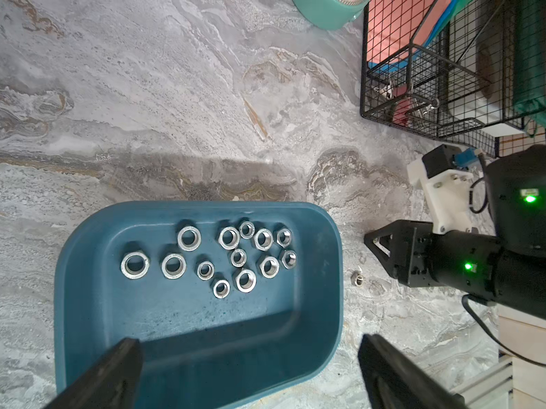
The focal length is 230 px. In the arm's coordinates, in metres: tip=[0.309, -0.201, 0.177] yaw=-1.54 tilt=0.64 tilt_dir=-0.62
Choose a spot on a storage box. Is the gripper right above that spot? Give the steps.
Storage box: pixel (337, 305)
Going straight down, the gripper lands at: (187, 269)
Error right in the picture ≈ 0.147 m
Error up in the picture ≈ -0.039 m
Picture right, in the arm's axes = (cos(yaw), sin(yaw)) = (cos(-1.54), sin(-1.54)) = (0.031, -1.000)
Picture up, in the arm's axes = (-sin(yaw), cos(yaw)) = (1.000, 0.031)
Move = error right × picture right + error up × picture up = 0.147 × (0.031, -1.000) + (-0.039) × (1.000, 0.031) = (-0.034, -0.148) m
Target = tip + move = (0.309, -0.201) + (-0.034, -0.148) = (0.275, -0.349) m
Length of the move = √((-0.034)² + (-0.148)²) = 0.152 m
Lined up (within 0.02 m)? 0.152 ≥ 0.02, so no
